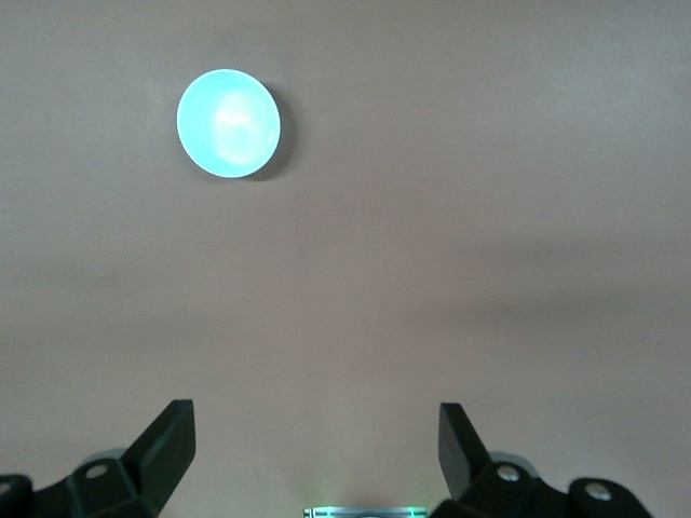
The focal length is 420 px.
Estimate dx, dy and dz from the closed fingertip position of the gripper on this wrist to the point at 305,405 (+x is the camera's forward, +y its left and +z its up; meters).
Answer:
(0.450, 0.053, -0.153)

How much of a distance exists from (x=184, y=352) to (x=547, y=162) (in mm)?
555

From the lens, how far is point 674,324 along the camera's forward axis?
56.7 cm

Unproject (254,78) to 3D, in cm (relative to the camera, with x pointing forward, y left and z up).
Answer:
(50.9, 11.5, 22.3)

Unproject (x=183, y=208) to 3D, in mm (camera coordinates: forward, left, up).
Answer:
(549, 218, 68)

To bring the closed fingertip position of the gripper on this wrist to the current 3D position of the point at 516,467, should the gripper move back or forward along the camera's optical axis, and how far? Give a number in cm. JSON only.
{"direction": "back", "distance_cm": 5.8}

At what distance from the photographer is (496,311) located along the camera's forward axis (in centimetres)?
57.1

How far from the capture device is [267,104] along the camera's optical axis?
490 mm

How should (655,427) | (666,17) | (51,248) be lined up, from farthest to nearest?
(655,427) > (51,248) > (666,17)

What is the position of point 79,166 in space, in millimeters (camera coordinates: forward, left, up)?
(539, 350, 123)

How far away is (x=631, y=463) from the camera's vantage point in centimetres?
62.2

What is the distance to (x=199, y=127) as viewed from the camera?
50.2 cm

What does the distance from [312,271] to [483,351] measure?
264 millimetres

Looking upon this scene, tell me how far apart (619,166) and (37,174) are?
2.458ft

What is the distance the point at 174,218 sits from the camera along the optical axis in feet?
1.813

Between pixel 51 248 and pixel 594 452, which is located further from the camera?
pixel 594 452

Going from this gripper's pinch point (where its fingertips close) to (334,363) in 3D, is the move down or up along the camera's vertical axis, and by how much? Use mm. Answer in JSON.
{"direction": "down", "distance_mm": 86}

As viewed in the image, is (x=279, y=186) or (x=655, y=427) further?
(x=655, y=427)

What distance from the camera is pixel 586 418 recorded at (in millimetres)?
605

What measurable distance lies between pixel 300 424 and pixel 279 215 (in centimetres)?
31.4

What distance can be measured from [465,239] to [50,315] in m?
0.591

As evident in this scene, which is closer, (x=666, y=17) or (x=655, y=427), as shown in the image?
(x=666, y=17)

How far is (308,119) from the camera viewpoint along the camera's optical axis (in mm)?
518

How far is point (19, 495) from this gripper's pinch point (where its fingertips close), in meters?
0.094

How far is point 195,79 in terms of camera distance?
0.511m

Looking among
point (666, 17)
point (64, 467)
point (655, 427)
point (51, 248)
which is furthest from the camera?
point (64, 467)

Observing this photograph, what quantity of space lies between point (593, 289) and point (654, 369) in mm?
156
